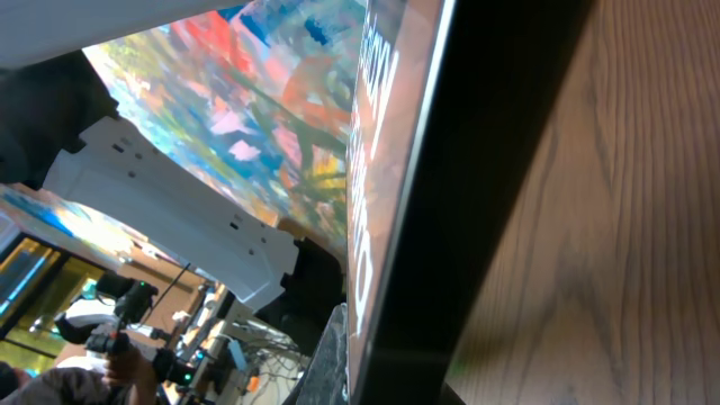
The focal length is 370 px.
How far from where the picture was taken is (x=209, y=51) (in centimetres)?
100.6

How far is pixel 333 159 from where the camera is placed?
4.016 feet

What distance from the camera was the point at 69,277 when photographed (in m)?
4.654

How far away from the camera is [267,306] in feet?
1.073

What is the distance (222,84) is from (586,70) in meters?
0.993

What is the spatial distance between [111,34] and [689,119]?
38.8cm

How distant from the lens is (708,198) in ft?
0.746

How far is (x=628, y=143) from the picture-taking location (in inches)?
11.73

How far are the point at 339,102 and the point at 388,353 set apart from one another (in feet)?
3.219

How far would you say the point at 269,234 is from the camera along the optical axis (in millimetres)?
337

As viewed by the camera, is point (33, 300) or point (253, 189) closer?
point (253, 189)

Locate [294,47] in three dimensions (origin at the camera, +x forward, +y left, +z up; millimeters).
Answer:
(891, 153, 375)

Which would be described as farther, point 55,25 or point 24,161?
point 24,161

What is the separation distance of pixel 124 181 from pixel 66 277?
572.4cm

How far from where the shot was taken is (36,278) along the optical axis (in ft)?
14.718

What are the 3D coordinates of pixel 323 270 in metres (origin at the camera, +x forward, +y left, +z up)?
(0.359, 0.033, -0.068)

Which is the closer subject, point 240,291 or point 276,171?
point 240,291

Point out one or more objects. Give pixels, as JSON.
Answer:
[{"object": "phone", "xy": [450, 203]}]
